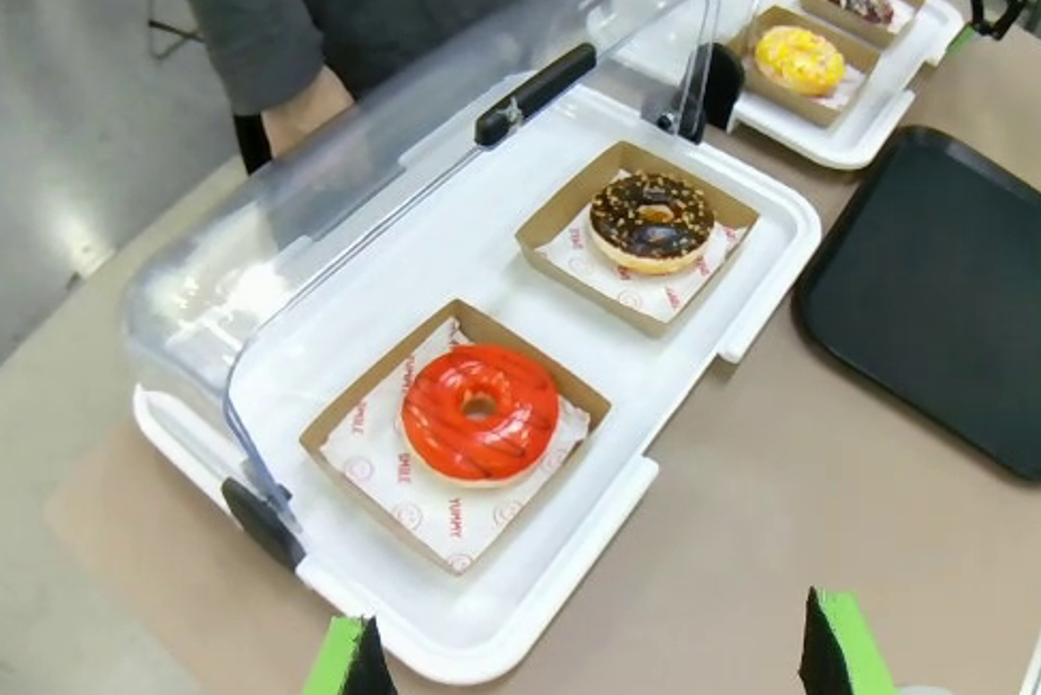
Question: Measure the width of the chocolate donut at [648, 219] from the image.
a) 9 centimeters b) 15 centimeters
Answer: a

Question: Who is nearer to the camera, the white tray at [469, 625] or the yellow donut at [800, 58]?
a) the white tray b) the yellow donut
Answer: a

Question: Measure the chocolate donut at [648, 219] to the white tray at [469, 625], straight line.
a) 54 centimeters b) 32 centimeters
Answer: b

Question: hey which is further back, the red donut at [482, 409] or the chocolate donut at [648, 219]
a) the chocolate donut b) the red donut
Answer: a

